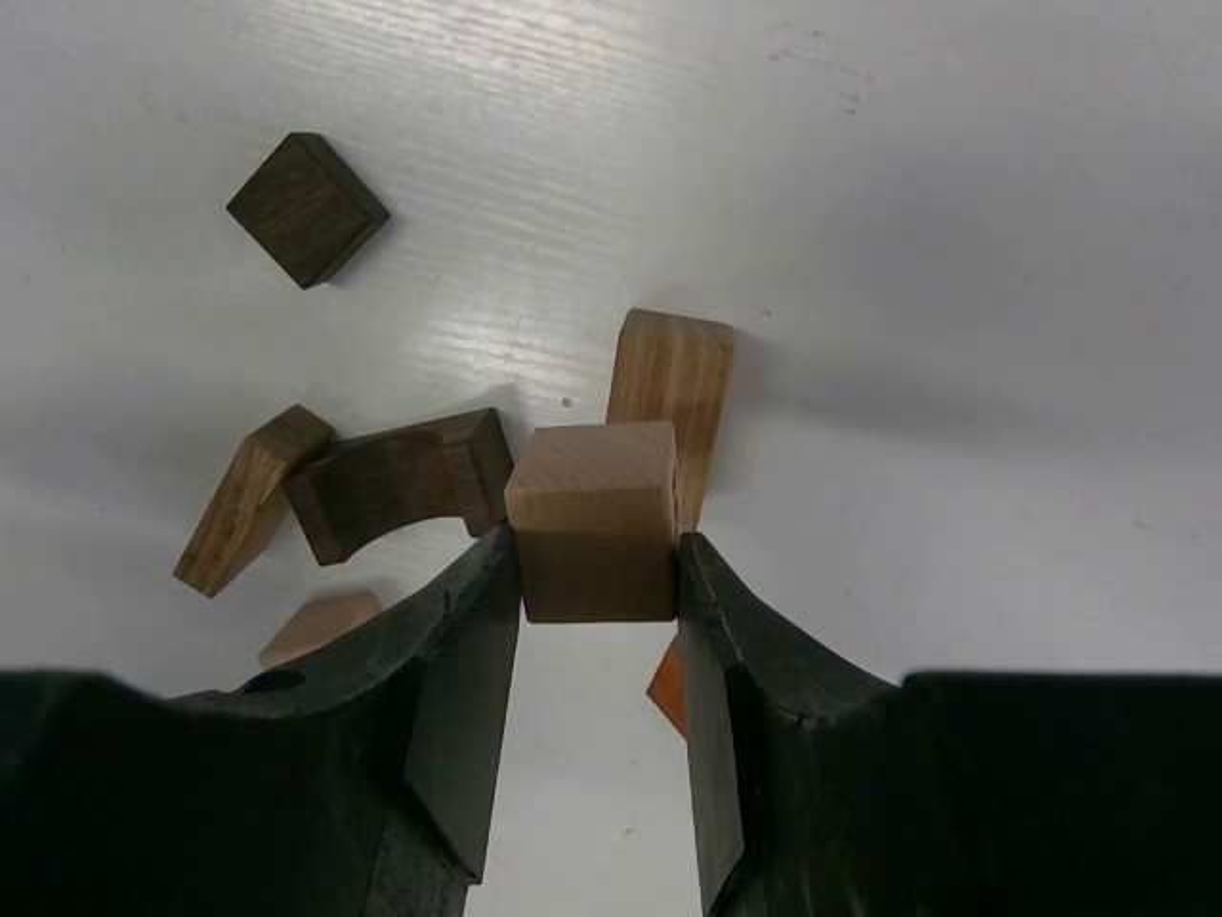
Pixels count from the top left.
Query: Measure the width of the tan cube at x=592, y=507 from the image. (in inches) Round it. Answer in a sentence.
Result: That'd be about 1 in.
Query: Who is nearer to the camera, the tan cube at x=592, y=507 or the light tan block at x=325, y=619? Answer in a sentence.
Result: The tan cube sits closer.
